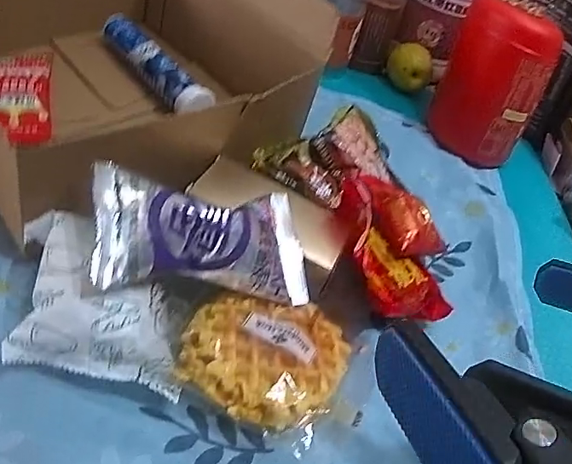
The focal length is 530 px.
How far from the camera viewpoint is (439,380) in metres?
0.093

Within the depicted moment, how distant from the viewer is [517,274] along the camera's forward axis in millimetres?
391

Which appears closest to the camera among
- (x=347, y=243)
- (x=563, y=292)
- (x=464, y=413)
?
(x=464, y=413)

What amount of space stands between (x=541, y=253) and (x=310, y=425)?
272 millimetres

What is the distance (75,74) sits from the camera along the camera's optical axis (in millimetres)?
409

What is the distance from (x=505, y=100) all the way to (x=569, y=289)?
293 mm

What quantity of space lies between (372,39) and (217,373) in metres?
0.432

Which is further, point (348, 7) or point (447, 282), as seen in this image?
point (348, 7)

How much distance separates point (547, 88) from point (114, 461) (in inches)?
21.17

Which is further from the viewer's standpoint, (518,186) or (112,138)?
(518,186)

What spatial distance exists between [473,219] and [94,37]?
38.7 centimetres

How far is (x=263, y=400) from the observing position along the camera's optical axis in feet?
0.795

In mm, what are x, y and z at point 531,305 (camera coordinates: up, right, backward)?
(-60, 193, -373)

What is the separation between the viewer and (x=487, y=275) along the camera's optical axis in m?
0.376

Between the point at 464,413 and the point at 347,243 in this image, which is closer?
the point at 464,413

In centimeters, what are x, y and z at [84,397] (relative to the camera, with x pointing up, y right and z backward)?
(-8.4, -9.4, -23.5)

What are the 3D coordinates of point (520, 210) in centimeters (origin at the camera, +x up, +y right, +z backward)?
(1.4, 22.3, -45.8)

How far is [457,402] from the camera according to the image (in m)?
0.087

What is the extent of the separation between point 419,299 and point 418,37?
362 mm

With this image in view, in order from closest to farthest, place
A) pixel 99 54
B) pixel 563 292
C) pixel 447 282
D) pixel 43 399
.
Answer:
pixel 563 292 < pixel 43 399 < pixel 447 282 < pixel 99 54

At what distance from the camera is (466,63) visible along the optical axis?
1.476 feet

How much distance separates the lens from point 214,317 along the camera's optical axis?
0.268 meters

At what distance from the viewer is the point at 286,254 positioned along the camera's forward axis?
293mm
